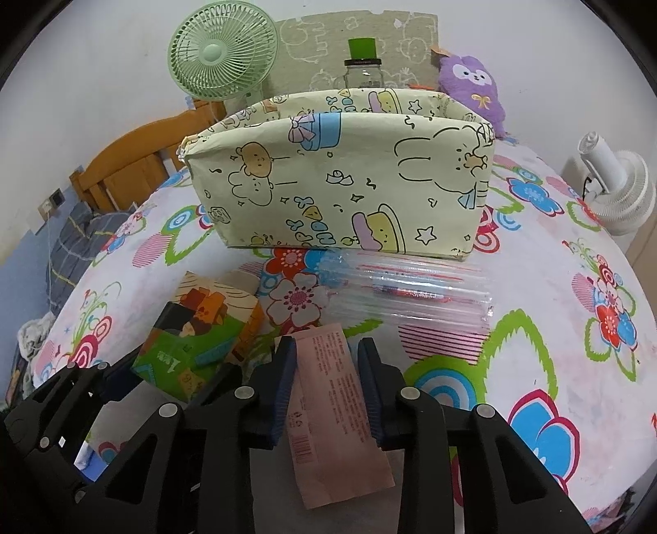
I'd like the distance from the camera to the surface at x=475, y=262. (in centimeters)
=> 16.0
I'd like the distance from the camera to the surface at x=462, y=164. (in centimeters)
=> 10.8
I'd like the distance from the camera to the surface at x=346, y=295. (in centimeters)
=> 15.6
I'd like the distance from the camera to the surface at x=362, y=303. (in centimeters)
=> 15.1
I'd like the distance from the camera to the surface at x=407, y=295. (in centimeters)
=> 13.7
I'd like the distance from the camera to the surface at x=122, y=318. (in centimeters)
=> 17.0
